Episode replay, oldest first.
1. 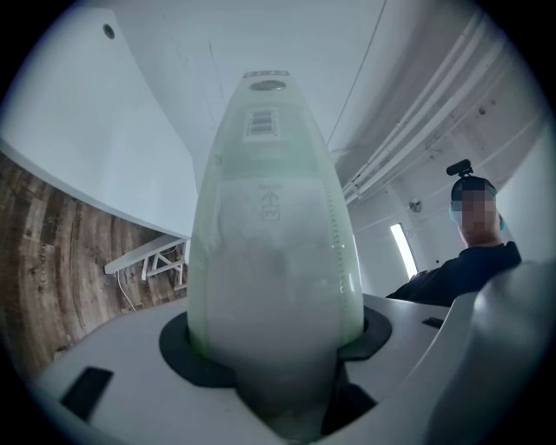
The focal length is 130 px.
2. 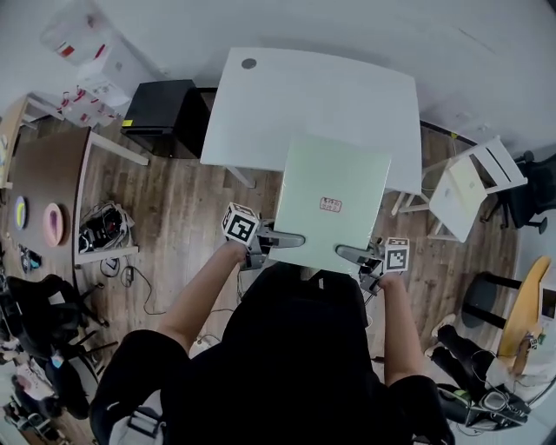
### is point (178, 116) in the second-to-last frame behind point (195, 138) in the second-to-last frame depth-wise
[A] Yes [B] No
B

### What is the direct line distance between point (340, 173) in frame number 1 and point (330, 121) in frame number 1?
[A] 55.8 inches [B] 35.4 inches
A

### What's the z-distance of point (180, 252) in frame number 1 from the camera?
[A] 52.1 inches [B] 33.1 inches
A

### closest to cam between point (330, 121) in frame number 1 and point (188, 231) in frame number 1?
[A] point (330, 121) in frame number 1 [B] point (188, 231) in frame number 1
B

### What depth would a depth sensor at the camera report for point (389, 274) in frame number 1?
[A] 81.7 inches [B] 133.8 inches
A

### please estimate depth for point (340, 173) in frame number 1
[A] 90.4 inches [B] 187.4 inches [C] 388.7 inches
A

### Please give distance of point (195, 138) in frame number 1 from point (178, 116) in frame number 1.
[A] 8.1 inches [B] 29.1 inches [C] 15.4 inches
A

